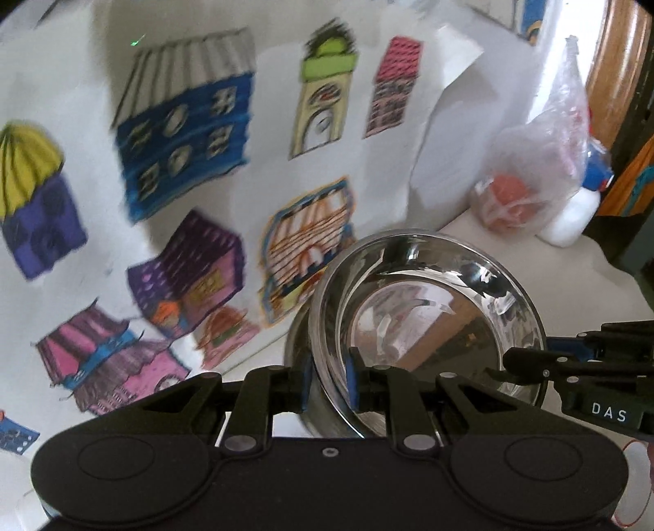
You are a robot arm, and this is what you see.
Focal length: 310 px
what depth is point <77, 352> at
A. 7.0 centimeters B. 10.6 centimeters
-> B.
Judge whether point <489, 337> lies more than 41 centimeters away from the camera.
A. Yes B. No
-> B.
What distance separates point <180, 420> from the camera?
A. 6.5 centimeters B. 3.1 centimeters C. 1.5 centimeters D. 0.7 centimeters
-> A.
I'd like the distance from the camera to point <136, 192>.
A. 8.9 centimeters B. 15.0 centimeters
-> A.
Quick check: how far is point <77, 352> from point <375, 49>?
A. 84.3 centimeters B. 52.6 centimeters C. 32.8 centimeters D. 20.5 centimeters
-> D.
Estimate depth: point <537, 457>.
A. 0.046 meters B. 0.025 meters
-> A.
